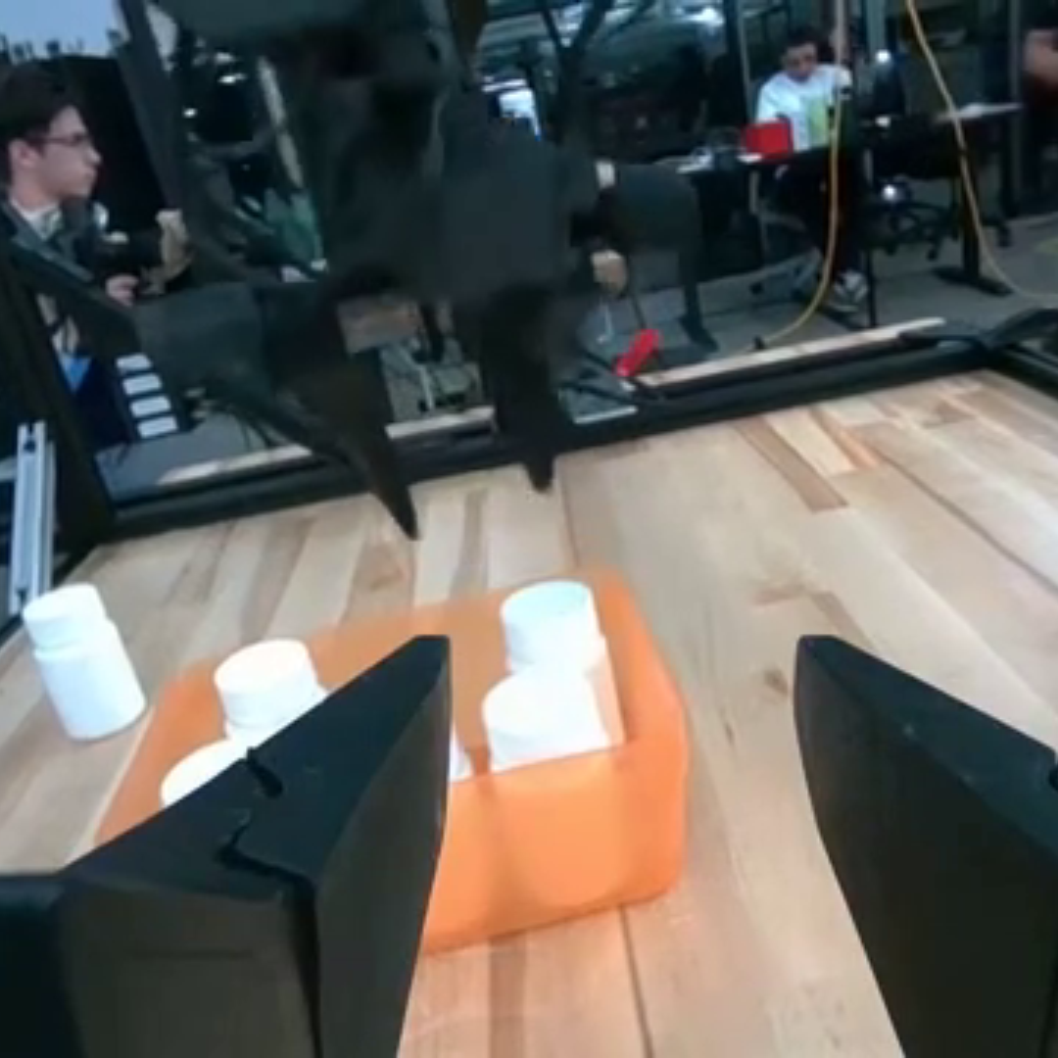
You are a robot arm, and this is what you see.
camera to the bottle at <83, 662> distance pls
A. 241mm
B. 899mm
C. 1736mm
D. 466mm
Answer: D
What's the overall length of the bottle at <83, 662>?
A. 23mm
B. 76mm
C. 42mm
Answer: B
